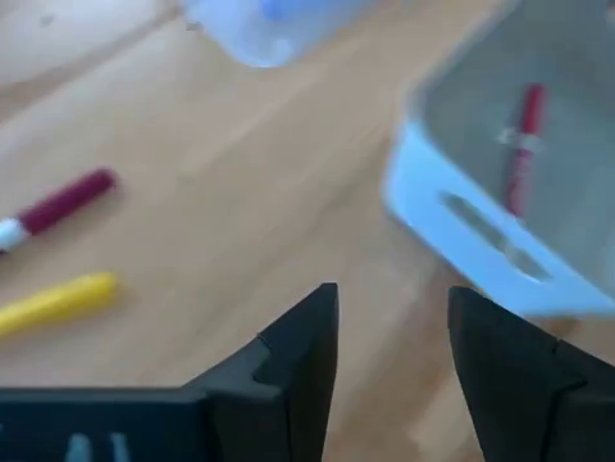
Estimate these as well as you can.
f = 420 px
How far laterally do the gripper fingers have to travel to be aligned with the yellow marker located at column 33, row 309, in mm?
Roughly 160 millimeters left.
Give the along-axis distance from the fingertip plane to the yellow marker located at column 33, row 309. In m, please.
About 0.067 meters along the axis.
